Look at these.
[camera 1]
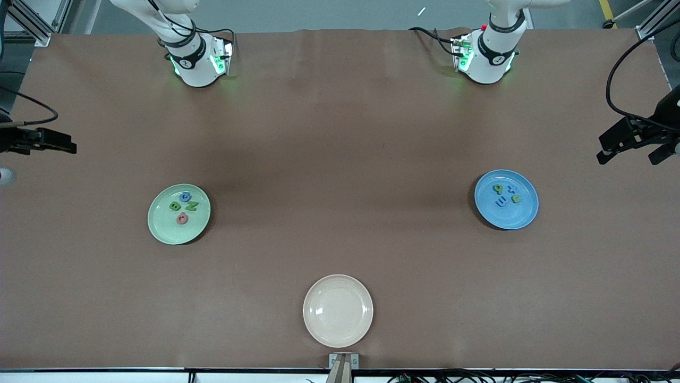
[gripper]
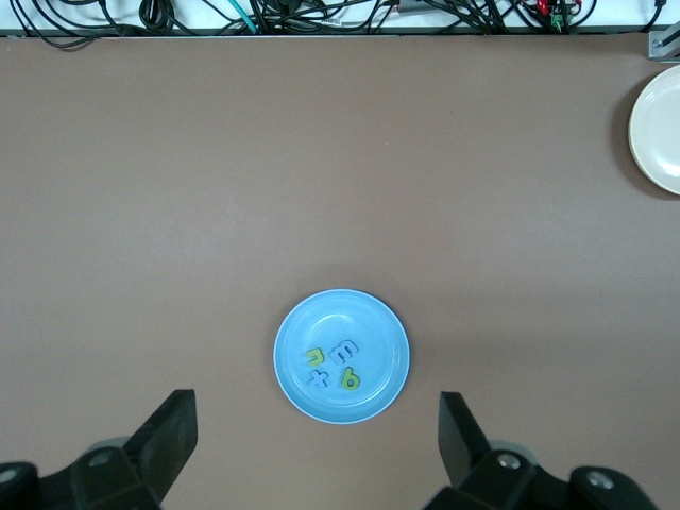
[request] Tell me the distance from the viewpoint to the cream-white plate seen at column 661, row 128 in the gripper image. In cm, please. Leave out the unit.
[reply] 62.3
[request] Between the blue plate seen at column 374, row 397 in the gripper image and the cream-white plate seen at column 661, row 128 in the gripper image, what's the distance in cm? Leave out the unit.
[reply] 59.7
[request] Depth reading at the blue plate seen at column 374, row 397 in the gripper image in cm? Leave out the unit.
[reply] 61.6
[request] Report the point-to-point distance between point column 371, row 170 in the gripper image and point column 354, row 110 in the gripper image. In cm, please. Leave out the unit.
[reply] 9.6
